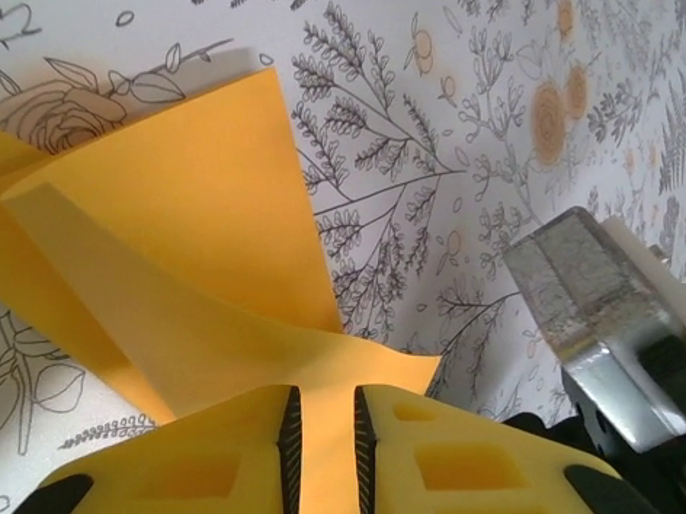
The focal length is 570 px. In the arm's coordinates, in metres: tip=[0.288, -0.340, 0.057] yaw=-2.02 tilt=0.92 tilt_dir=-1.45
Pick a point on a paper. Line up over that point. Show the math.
Paper: at (185, 241)
Spot straight below the gripper: (200, 368)
Error right in the picture ≈ -0.003 m
Error up in the picture ≈ 0.026 m
Picture right, in the arm's axes = (cos(yaw), sin(yaw)) = (cos(-2.02), sin(-2.02)) = (-0.434, -0.901)
Picture up, in the arm's axes = (-sin(yaw), cos(yaw)) = (0.901, -0.434)
Move = error right · picture right + error up · picture up = -0.003 · (-0.434, -0.901) + 0.026 · (0.901, -0.434) = (0.025, -0.009) m
New position = tip + move = (0.288, -0.340) + (0.025, -0.009) = (0.313, -0.349) m
Length of the move = √(0.025² + (-0.009)²) = 0.027 m
Lined up to begin with (within 0.02 m)? 0.027 ≥ 0.02, so no
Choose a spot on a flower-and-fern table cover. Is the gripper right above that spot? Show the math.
Flower-and-fern table cover: at (473, 21)
Spot straight below the gripper: (200, 368)
Error right in the picture ≈ 0.121 m
Error up in the picture ≈ 0.098 m
Picture right, in the arm's axes = (cos(yaw), sin(yaw)) = (cos(-2.02), sin(-2.02)) = (-0.434, -0.901)
Picture up, in the arm's axes = (-sin(yaw), cos(yaw)) = (0.901, -0.434)
Move = error right · picture right + error up · picture up = 0.121 · (-0.434, -0.901) + 0.098 · (0.901, -0.434) = (0.036, -0.152) m
New position = tip + move = (0.288, -0.340) + (0.036, -0.152) = (0.324, -0.492) m
Length of the move = √(0.036² + (-0.152)²) = 0.156 m
Lined up (within 0.02 m)? 0.156 ≥ 0.02, so no
